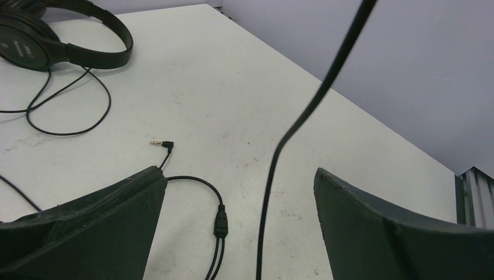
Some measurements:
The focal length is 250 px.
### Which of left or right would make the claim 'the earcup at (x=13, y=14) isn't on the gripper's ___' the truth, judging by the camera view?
right

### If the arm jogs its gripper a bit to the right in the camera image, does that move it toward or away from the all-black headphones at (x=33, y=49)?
away from

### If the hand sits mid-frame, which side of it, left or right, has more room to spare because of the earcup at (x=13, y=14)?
right

